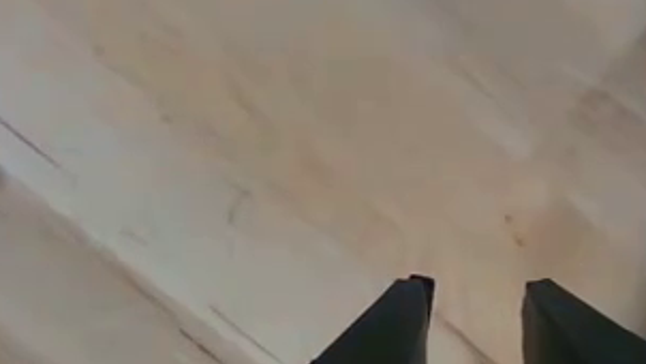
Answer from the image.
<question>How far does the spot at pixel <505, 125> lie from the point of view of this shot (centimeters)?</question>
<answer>16.0 cm</answer>
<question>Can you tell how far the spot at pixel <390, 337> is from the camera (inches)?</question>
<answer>3.2 in</answer>
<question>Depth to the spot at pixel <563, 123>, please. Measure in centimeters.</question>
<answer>15.6 cm</answer>
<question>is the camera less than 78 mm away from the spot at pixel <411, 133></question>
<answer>no</answer>
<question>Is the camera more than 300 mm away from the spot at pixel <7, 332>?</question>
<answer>no</answer>
